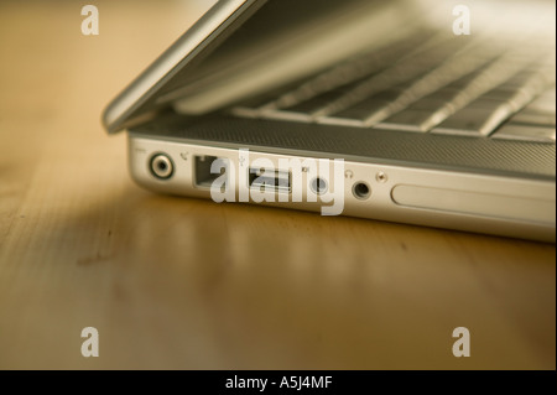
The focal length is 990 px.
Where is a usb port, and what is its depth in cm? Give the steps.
Location: (270, 180)
Endpoints: (250, 177), (290, 183)
Size in pixels = sqrt((290 - 250)^2 + (183 - 177)^2) = 40 px
Physical size ≈ 1.2 cm
Distance = focal length * physical size / size in pixels = 990 * 1.2 / 40 = 29.7 cm
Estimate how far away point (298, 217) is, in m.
0.30
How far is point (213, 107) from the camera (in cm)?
33.1
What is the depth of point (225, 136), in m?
0.30
